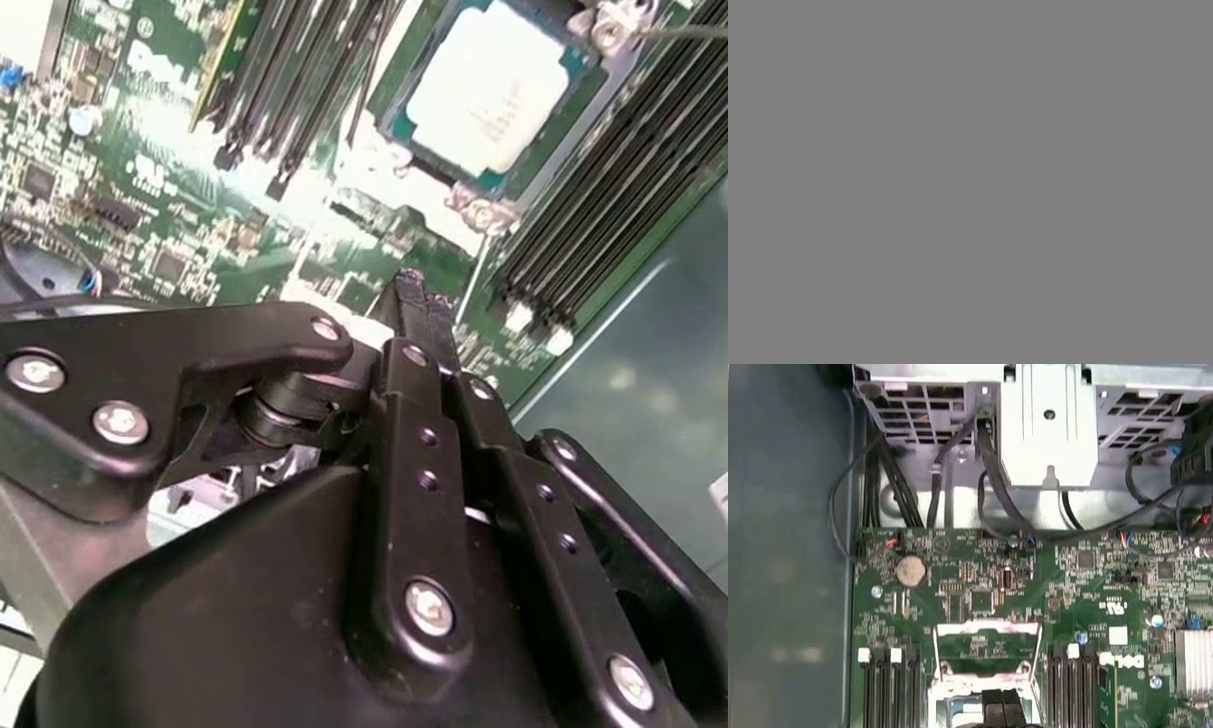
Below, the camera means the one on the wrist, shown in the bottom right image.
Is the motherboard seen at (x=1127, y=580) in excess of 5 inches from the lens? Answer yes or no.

Yes

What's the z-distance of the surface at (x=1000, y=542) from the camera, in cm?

25.3 centimeters

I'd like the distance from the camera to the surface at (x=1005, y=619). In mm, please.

247 millimeters

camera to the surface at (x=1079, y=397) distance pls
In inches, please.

7.0 inches

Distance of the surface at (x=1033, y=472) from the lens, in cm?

17.4 centimeters

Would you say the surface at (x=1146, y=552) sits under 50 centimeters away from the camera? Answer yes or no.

Yes

